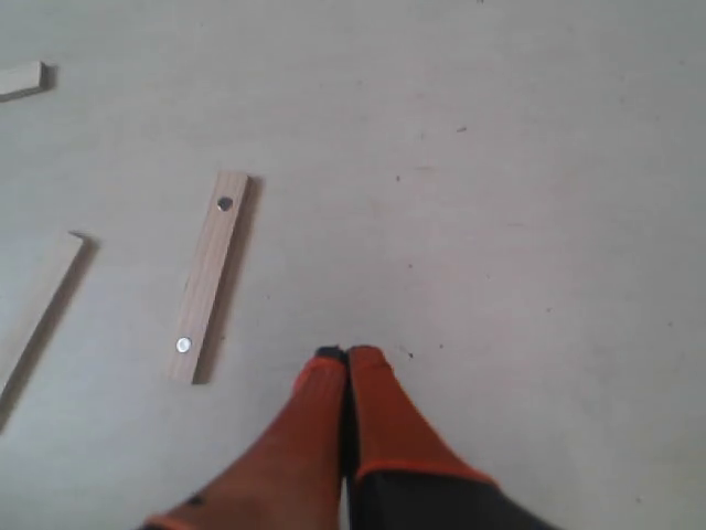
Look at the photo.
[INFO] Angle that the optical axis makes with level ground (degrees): 73
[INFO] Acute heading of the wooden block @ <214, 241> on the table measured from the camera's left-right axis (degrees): 77
